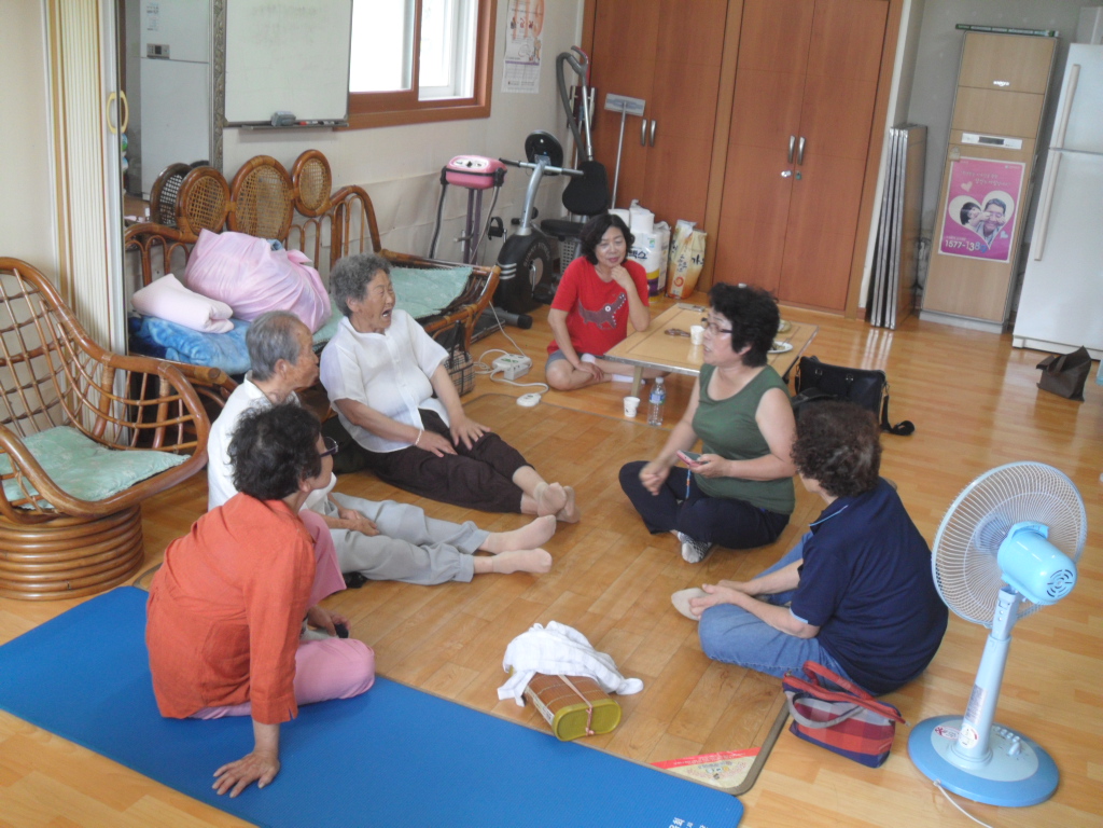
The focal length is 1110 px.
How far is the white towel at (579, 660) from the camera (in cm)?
284.7
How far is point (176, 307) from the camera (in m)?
3.861
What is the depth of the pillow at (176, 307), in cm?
392.9
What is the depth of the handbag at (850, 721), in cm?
259.5
